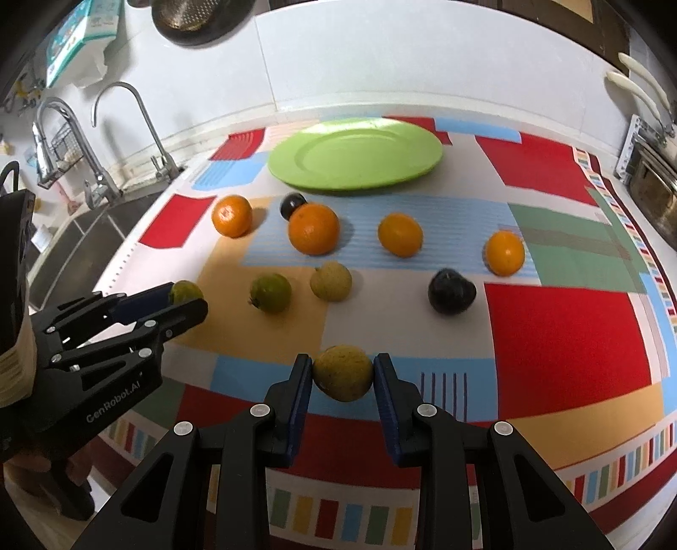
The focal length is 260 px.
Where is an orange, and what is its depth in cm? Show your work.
Location: (313, 229)
Edges: (287, 229), (339, 229)
Size in pixels = 339 - 287 = 52 px
Actual size ≈ 3.9 cm
Depth = focal length × actual size / size in pixels = 260 × 3.9 / 52 = 19.5 cm
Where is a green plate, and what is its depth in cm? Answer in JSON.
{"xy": [351, 153], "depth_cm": 29.7}
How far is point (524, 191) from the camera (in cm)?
23.2
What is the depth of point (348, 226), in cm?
22.0
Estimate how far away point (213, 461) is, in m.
0.060
